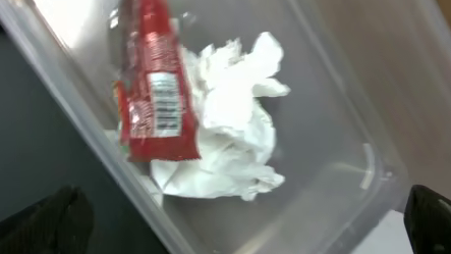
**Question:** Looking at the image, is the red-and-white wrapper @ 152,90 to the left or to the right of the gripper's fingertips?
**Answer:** left

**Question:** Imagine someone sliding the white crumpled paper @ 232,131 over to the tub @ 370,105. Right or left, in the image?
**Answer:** right

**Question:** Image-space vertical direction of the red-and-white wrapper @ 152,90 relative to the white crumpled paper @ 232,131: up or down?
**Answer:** up

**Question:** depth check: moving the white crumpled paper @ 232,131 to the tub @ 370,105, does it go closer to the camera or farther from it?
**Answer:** farther

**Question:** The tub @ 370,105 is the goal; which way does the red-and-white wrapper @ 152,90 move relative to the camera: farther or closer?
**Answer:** farther

